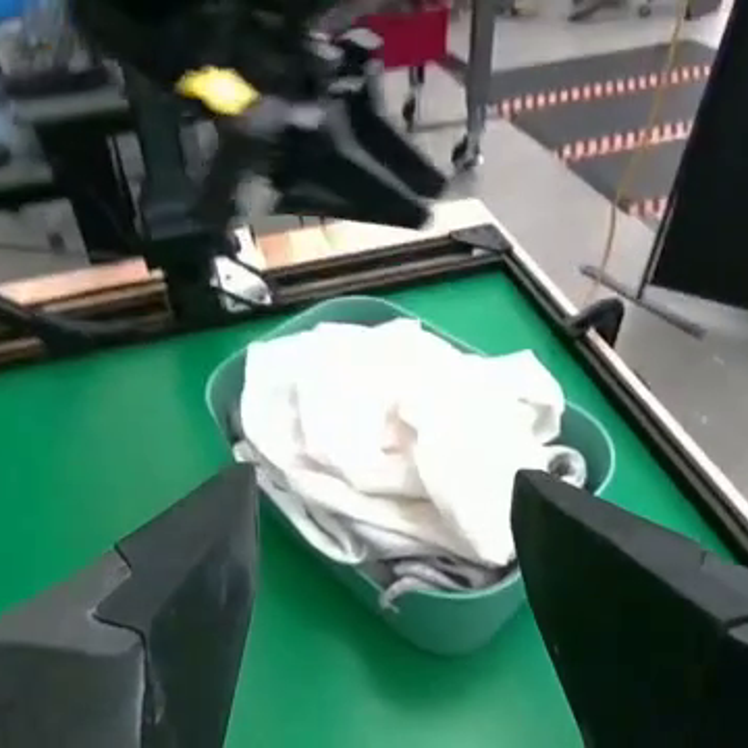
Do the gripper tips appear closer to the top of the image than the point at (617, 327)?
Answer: No.
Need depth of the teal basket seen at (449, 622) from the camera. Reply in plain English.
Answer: 43.6 cm.
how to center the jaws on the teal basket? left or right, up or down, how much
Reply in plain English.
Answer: Move the gripper 6.9 cm to the right and 24.6 cm down.
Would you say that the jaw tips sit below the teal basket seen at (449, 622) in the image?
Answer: No.
